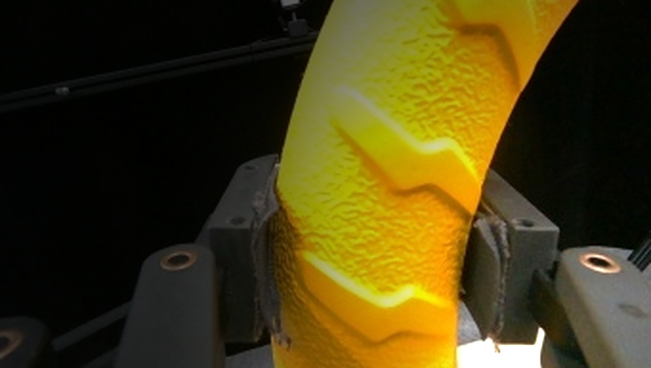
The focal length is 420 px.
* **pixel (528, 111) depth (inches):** 46.2
